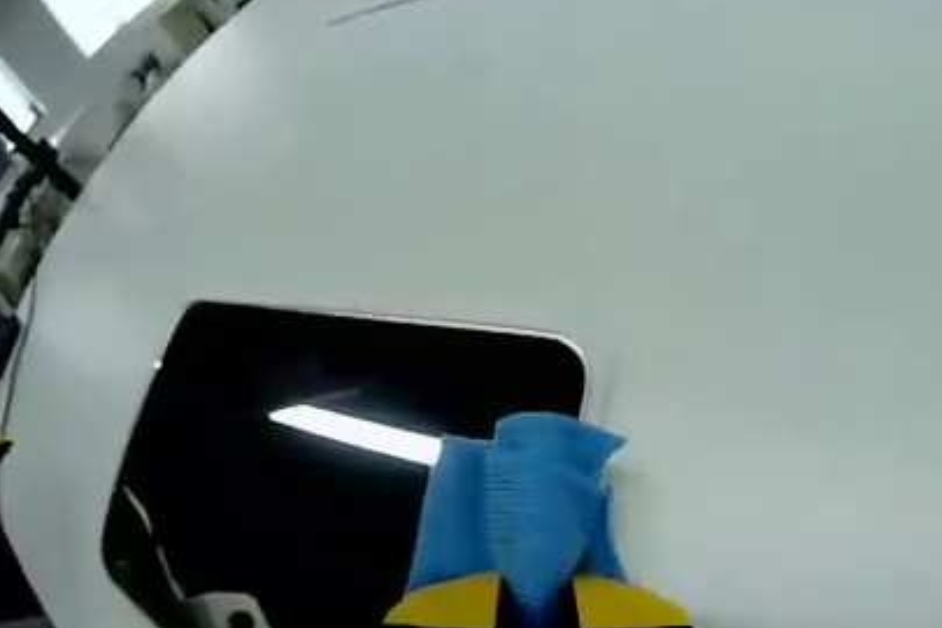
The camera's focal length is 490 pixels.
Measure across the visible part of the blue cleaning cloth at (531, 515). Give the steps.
True size ~ 4.7 cm
Edge pixels: (424, 495), (609, 530)
Size in the image = sqrt((609 - 424)**2 + (530 - 495)**2) = 188 px
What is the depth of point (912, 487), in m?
0.11
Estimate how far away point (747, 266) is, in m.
0.16
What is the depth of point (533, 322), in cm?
17.4
